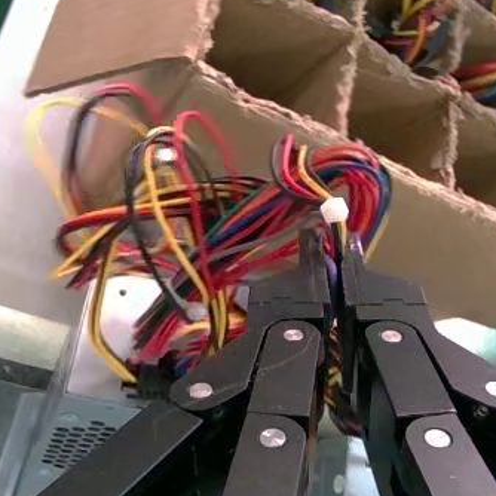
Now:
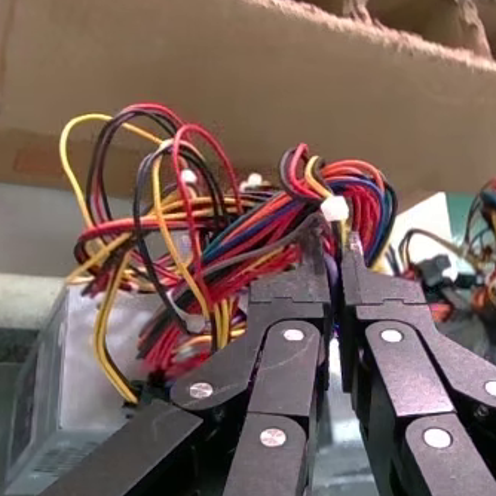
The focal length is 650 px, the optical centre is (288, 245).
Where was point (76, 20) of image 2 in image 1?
[209, 142]
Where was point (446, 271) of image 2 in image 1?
hidden
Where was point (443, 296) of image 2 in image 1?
hidden
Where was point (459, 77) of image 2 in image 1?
out of view
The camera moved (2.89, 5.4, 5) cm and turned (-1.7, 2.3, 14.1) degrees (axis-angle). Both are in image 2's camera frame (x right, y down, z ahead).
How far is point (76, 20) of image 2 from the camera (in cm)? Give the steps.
Match in image 1: (209, 142)
Lens distortion: small
Corrected for the turn = (209, 142) rotated by (1.7, -2.3, -14.1) degrees = (157, 147)
Disparity in y = 147 - 20 = 127 px
Pixels from centre = 147 - 245 = -98 px
Depth = (focal length · move down - pixels from centre · move ahead) / disparity = (650 · 5.4 - (-98) · 5) / 127 = (3510 - (-490)) / 127 = 4000 / 127 = 31.5 cm
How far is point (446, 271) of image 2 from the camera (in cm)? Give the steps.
Match in image 1: hidden, so can't triangulate
Depth ≈ 36.5 cm
